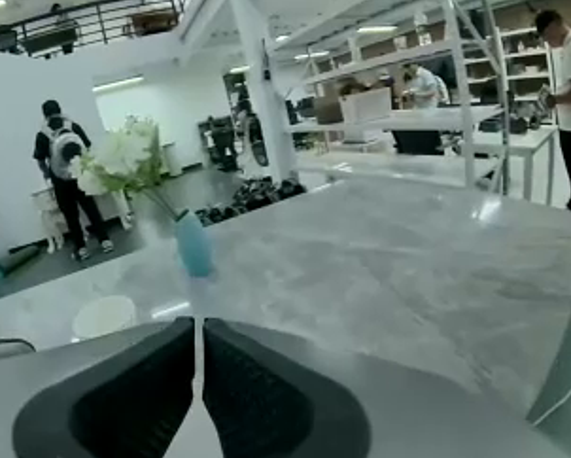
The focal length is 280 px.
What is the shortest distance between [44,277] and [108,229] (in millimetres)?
1090

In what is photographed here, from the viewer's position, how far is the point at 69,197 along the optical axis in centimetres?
222.2

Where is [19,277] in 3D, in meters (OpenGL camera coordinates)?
(-2.567, -0.608, -2.072)

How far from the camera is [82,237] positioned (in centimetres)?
242.5

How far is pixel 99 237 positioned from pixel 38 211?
0.871 m

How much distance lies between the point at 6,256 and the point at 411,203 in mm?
3909

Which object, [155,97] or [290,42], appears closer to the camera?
[290,42]

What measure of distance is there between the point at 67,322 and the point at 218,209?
2.233 m

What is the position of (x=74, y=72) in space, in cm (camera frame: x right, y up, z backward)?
(-249.8, 189.5, -250.3)

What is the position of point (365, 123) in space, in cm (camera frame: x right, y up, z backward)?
(60.6, 73.4, -203.3)

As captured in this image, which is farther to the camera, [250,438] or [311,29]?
[311,29]

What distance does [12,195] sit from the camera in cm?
230.4

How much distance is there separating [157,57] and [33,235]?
3.496 metres

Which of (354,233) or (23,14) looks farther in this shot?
(23,14)

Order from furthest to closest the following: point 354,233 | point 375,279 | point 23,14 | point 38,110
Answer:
point 23,14 > point 38,110 > point 354,233 > point 375,279

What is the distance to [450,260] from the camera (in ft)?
1.446

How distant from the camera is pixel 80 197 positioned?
7.702ft

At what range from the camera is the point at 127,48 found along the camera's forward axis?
3.564m

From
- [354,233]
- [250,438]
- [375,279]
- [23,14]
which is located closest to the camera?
[250,438]

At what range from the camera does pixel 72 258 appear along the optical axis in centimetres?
238.4

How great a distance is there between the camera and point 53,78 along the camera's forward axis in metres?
2.350

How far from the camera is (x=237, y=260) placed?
55.1 cm

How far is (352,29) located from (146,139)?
9.336ft
